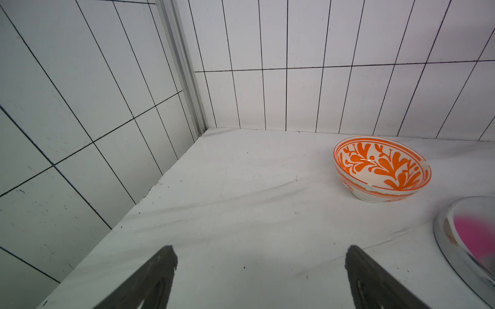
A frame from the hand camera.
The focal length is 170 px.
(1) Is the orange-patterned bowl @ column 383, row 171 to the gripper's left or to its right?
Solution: right
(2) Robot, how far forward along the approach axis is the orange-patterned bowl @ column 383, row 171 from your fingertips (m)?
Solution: 0.17
